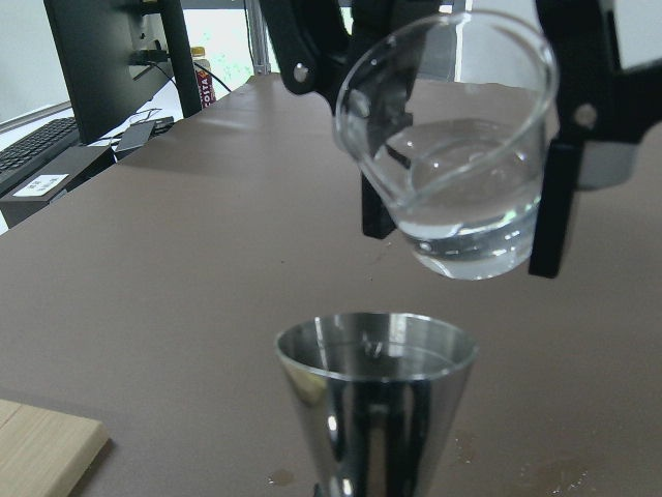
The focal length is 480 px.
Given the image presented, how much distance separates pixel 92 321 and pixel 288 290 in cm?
17.5

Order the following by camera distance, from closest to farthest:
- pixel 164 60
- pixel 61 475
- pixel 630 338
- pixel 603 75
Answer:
pixel 603 75, pixel 61 475, pixel 630 338, pixel 164 60

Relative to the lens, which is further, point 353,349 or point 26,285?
point 26,285

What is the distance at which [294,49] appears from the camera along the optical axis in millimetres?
134

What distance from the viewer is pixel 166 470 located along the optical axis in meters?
0.301

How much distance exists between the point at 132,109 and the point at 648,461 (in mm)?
895

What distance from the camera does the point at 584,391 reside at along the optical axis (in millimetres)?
342

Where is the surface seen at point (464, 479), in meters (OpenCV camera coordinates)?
(0.080, 0.138, 0.290)

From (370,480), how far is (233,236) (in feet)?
1.499

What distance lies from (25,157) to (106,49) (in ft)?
1.157

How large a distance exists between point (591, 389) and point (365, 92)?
0.317 metres

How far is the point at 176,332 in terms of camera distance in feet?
1.346

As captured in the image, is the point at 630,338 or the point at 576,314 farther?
the point at 576,314

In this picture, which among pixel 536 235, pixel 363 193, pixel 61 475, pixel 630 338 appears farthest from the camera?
pixel 630 338

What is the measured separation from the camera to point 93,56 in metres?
0.732

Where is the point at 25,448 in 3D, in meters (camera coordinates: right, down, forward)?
(-0.191, 0.123, 0.298)

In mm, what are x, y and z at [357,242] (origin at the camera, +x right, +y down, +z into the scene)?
(28, -9, 523)

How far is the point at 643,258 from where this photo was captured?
0.479 meters

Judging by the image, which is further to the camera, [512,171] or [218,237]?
[218,237]

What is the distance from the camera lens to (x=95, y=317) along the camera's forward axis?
0.432 m

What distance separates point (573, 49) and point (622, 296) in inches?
15.86

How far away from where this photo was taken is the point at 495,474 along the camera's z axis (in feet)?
0.958

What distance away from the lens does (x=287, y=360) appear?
0.340 ft
